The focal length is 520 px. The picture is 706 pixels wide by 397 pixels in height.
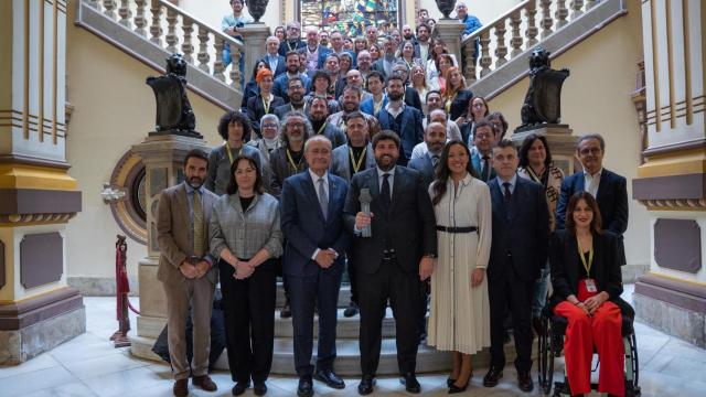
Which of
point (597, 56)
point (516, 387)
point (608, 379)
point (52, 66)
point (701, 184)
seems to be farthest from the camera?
point (597, 56)

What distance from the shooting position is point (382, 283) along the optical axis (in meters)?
3.66

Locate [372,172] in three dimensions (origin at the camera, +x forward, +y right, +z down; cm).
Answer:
(376, 14, -19)

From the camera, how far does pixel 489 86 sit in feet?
26.5

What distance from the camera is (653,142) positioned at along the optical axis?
213 inches

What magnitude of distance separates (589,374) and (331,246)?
1.87 metres

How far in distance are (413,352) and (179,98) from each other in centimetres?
313

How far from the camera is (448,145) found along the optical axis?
147 inches

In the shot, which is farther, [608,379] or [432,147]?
[432,147]

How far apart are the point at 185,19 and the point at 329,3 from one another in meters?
6.20

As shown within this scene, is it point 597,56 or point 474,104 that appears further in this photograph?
point 597,56

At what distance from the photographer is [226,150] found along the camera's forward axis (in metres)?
4.58

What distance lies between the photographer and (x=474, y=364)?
427cm

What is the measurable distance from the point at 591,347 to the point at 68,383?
386 cm

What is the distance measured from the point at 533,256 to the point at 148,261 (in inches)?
137

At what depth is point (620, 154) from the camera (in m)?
8.27

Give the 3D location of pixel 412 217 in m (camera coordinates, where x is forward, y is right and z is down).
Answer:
(3.66, 0.42, 0.14)

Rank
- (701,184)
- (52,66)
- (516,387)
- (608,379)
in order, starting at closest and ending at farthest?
(608,379), (516,387), (701,184), (52,66)

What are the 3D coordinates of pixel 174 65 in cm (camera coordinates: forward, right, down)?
(491, -169, -126)

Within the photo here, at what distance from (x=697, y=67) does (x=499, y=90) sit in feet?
10.8

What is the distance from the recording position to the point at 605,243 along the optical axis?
3.47 meters

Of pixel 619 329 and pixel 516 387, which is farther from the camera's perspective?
pixel 516 387

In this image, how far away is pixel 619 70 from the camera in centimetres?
813
